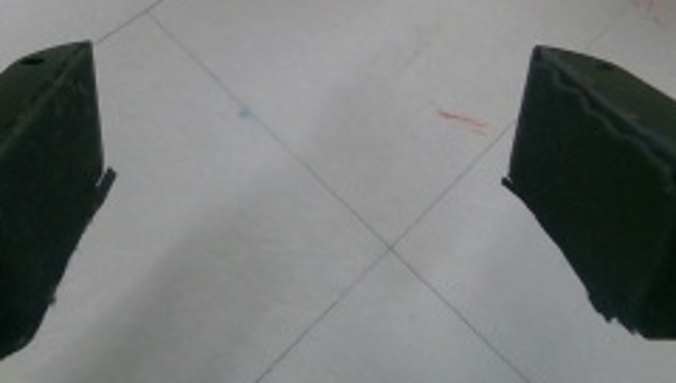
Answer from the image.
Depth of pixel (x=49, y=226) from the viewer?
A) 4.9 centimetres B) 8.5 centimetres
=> B
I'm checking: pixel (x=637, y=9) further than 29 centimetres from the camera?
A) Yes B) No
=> B
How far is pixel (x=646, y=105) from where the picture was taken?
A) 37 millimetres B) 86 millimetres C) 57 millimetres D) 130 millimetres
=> B
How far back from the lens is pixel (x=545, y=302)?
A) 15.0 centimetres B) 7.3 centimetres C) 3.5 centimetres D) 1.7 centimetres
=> A
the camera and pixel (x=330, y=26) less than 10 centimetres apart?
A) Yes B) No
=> B
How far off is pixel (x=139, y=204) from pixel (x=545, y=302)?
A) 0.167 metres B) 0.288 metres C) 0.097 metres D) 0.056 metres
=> C
